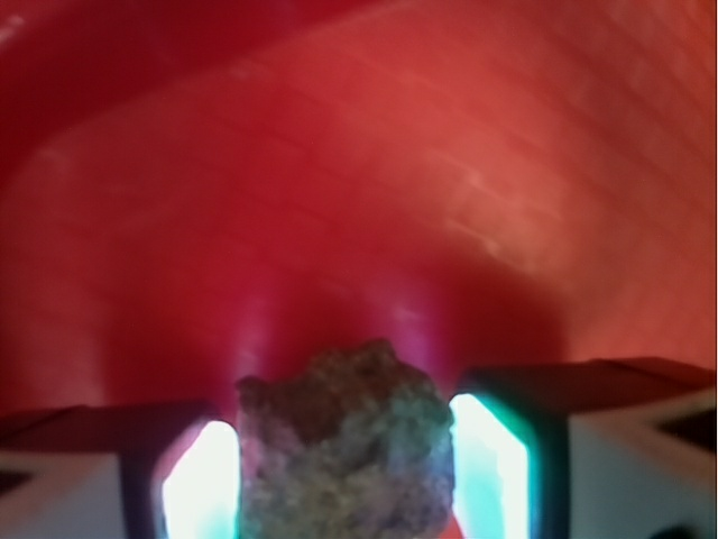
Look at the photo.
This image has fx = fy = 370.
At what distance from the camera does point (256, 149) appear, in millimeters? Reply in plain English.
Point (256, 149) appears at a camera distance of 71 millimeters.
